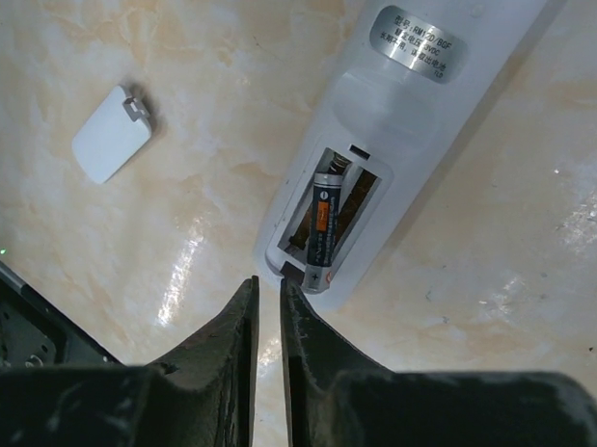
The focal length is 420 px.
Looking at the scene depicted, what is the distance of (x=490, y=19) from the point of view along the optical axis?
0.362 ft

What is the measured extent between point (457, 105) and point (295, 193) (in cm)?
6.1

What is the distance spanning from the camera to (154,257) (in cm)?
22.3

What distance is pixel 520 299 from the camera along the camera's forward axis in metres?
0.153

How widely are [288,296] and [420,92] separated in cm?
7.0

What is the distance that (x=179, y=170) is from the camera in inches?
7.64

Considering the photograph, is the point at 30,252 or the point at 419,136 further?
the point at 30,252

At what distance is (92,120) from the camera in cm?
19.8

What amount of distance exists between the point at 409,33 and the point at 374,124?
2.7 centimetres

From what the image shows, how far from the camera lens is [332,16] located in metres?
0.143

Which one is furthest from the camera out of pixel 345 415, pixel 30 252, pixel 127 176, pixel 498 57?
pixel 30 252

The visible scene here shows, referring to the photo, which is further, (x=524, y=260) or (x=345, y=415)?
(x=524, y=260)

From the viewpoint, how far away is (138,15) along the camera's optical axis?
0.565 feet

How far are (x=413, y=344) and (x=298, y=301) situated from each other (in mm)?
84

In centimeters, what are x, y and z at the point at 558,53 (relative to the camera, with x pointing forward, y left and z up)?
(12.3, -7.5, 4.9)

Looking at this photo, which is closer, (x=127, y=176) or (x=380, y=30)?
(x=380, y=30)

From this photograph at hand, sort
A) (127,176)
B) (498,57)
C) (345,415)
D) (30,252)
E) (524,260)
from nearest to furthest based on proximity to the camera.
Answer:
(345,415), (498,57), (524,260), (127,176), (30,252)

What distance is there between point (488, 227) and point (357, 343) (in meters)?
0.079

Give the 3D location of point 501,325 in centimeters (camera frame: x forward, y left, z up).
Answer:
(16.0, -7.7, -3.9)

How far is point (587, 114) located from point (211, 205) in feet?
0.476

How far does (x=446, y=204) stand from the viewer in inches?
5.96

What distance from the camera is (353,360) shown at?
0.078 metres

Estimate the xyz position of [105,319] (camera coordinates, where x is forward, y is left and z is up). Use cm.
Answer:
(26.4, 12.6, -6.3)
